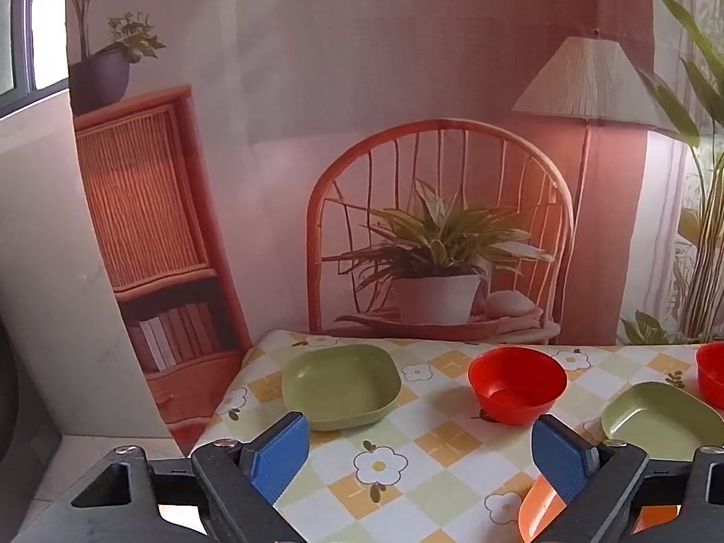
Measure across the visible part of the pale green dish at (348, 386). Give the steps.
Physical size: about 15.0 cm
Edges: (283, 397), (399, 377)
Size in the image = sqrt((399 - 283)^2 + (397 - 377)^2) = 118 px
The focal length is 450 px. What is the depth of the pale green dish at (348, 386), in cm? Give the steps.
Depth = focal length * physical size / size in the image = 450 * 15.0 / 118 = 57.2 cm
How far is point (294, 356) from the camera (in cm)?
65.1
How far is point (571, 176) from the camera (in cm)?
62.6
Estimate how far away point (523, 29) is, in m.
0.504
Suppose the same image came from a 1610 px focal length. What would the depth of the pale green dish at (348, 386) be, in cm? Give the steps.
Depth = focal length * physical size / size in the image = 1610 * 15.0 / 118 = 204.7 cm
